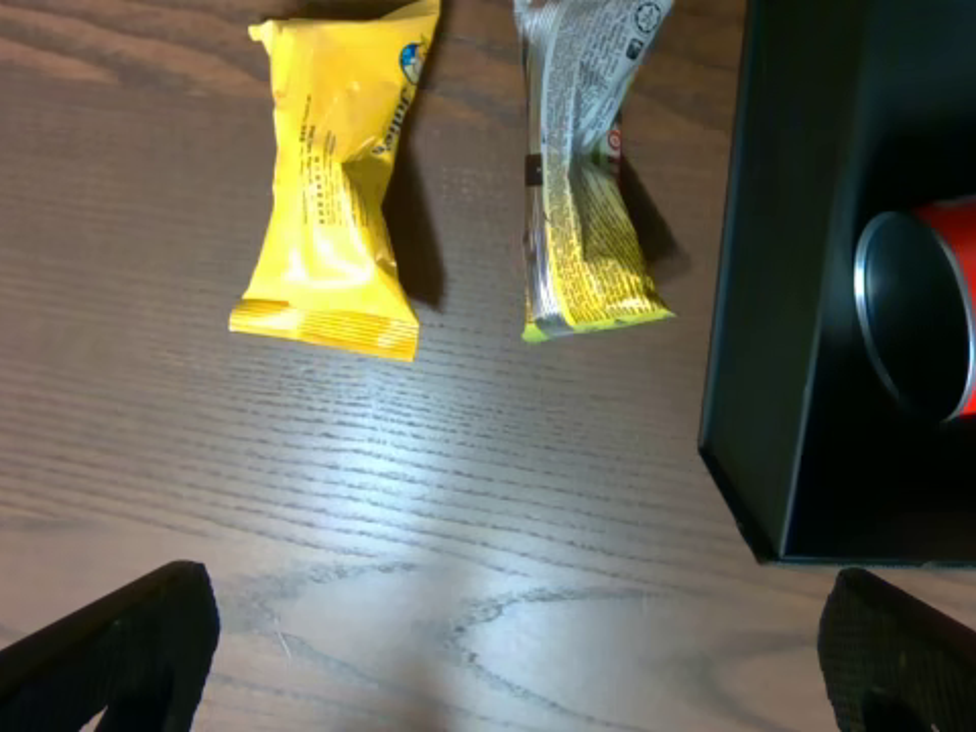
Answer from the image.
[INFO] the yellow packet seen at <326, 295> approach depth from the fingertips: 13.6 centimetres
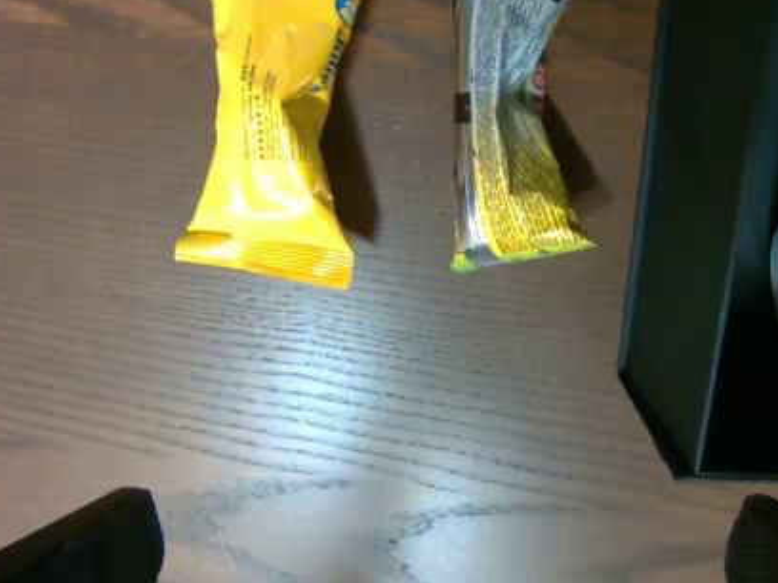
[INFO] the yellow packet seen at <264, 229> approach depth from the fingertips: 13.7 centimetres
